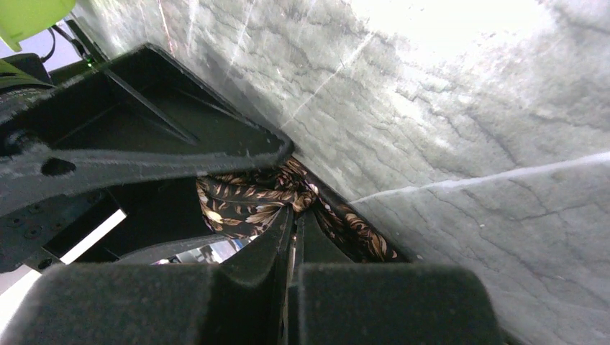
the fabric @ column 244, row 198 left or right of hand	Left.
